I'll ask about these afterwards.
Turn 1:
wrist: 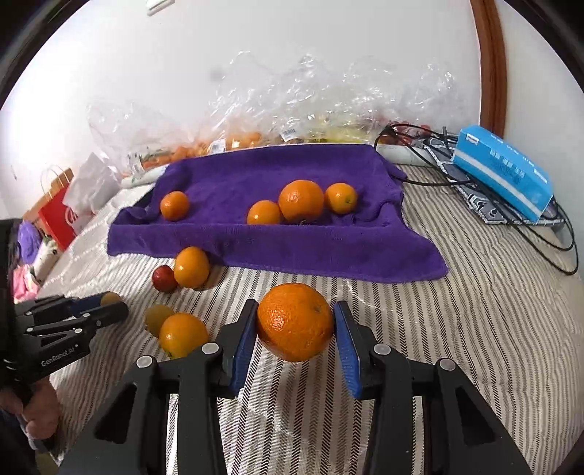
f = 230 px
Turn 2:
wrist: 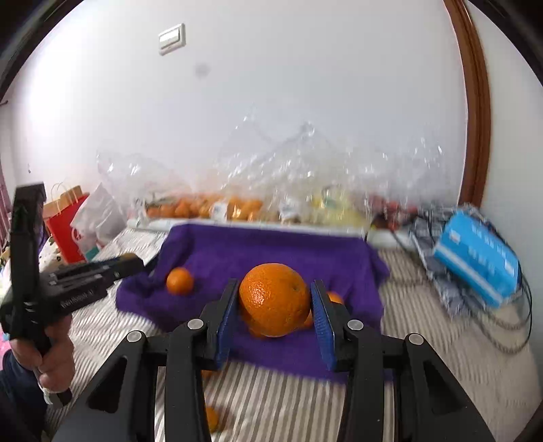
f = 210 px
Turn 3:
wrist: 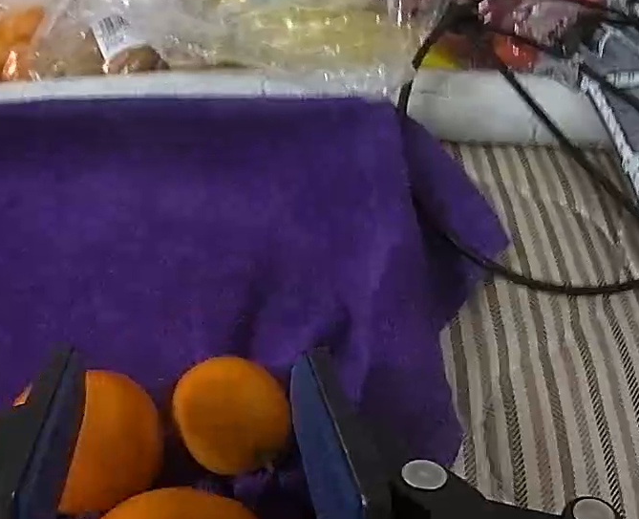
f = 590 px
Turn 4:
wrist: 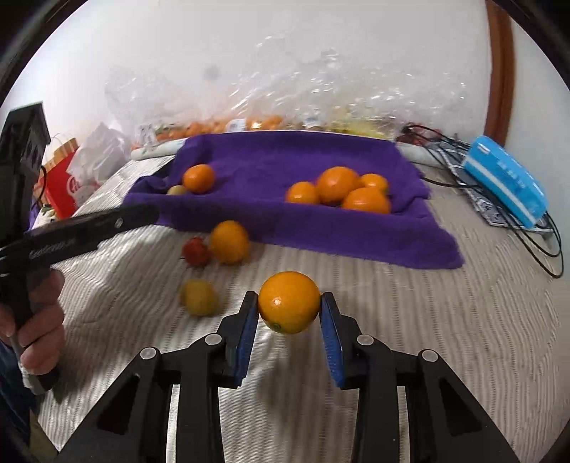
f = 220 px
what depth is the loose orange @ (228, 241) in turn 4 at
~16.8 centimeters.

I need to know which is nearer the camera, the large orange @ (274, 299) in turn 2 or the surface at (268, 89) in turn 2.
The large orange @ (274, 299) in turn 2.

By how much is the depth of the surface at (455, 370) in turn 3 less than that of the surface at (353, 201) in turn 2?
16.8 centimeters.

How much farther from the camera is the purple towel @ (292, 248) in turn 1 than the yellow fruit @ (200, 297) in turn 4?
3.3 centimeters.

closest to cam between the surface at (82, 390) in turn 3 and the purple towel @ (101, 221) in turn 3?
The surface at (82, 390) in turn 3.

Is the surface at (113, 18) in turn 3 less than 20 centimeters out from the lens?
No.

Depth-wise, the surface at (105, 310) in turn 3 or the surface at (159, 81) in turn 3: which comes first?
The surface at (105, 310) in turn 3.

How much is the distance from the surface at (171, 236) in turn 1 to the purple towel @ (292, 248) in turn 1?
~12.3 centimeters.

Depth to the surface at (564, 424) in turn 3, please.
~17.3 centimeters.

